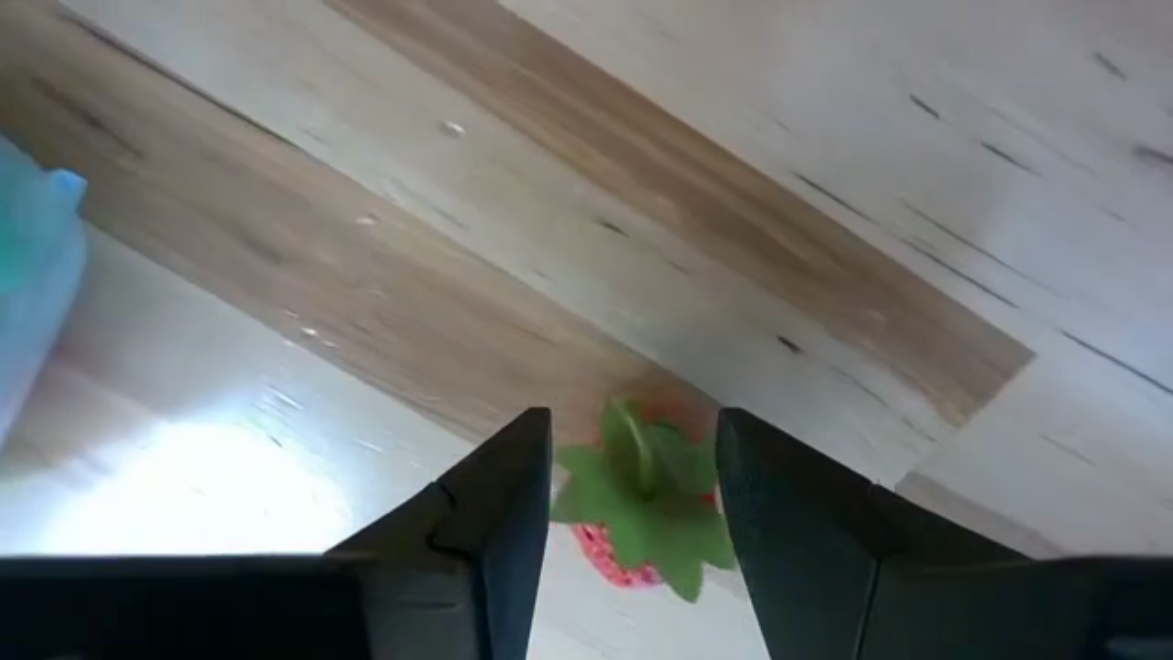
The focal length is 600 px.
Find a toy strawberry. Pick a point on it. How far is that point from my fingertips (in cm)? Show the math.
Where the fingertips would meet: at (646, 439), depth: about 11.0 cm
Toy strawberry: at (631, 505), depth: about 12.5 cm
Ahead = object depth - fingertip depth = 12.5 - 11.0 = 1.5 cm
Right of the fingertips: about -0.2 cm
Down from the fingertips: about 1.7 cm
Straight-line distance = sqrt(ahead^2 + right^2 + down^2) = sqrt(1.5^2 + (-0.2)^2 + 1.7^2) = 2.3 cm
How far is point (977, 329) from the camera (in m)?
0.116
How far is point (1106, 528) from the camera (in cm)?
12.9
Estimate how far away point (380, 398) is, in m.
0.143
